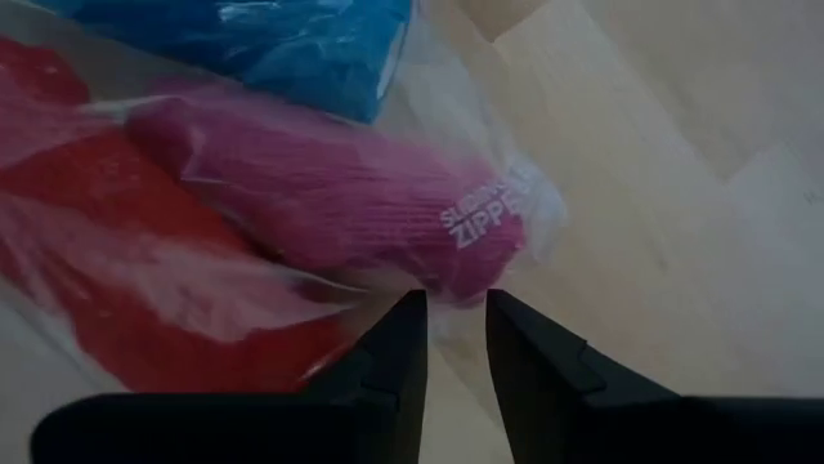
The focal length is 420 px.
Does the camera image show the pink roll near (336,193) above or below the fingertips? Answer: In the camera image, the pink roll near (336,193) is above the fingertips.
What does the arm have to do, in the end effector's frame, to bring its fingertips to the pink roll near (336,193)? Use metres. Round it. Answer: You'd move 0.03 m left, 0.03 m up and 0.01 m forward.
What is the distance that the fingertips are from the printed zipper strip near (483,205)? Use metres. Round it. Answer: 0.03 m.
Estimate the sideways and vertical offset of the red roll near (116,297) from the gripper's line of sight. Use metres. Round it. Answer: Approximately 0.09 m left and 0.00 m up.
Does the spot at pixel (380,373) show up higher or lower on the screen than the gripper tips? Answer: In the image, the spot at pixel (380,373) appears lower than the gripper tips.
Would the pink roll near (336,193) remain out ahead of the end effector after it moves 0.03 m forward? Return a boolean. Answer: False
